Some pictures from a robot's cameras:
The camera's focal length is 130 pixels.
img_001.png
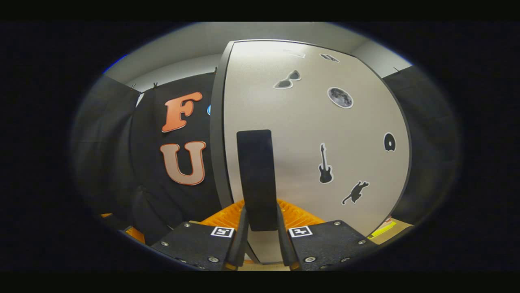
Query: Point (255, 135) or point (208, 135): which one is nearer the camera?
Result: That would be point (255, 135).
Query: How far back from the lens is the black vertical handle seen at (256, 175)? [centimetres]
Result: About 11.5 cm from the camera.
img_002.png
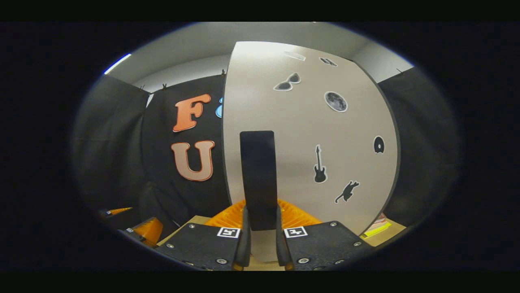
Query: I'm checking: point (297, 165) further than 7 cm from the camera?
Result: yes
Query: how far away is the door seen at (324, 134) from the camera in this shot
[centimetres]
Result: Estimated at 16.3 cm.
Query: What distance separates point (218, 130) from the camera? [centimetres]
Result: Its depth is about 64.2 cm.
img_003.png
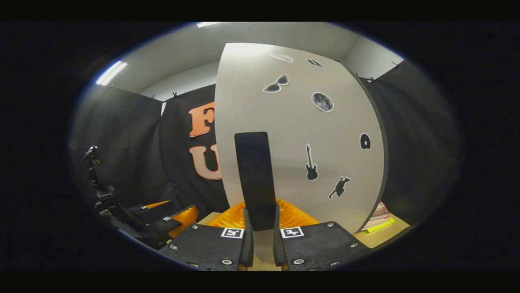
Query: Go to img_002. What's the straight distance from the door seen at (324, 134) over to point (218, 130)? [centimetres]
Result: Looks like 57.9 cm.
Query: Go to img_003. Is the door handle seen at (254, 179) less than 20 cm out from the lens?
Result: yes
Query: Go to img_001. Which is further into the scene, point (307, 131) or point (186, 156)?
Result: That's point (186, 156).
